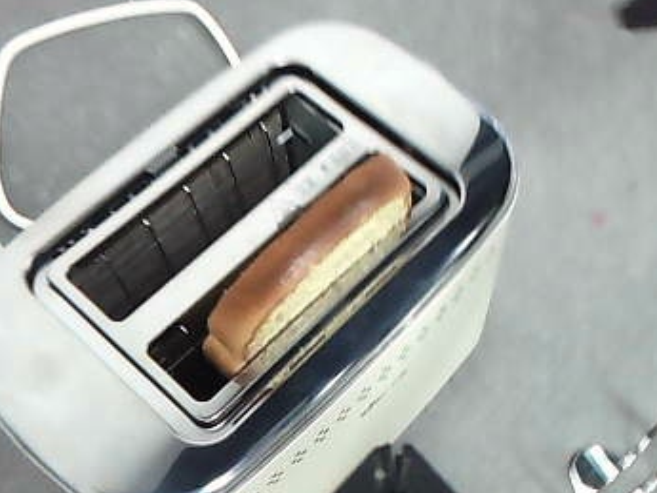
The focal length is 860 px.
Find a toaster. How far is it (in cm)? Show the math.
Position in the image: (80, 322)
Endpoints: (54, 479), (459, 93)
Size in the image = √((459 − 54)² + (479 − 93)²) = 559 px
Physical size ≈ 24.8 cm
Distance from the camera = focal length × physical size ÷ size in the image = 860 × 24.8 ÷ 559 = 38.2 cm
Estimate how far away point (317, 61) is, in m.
0.422
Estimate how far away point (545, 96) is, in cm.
64.3
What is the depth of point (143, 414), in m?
0.342
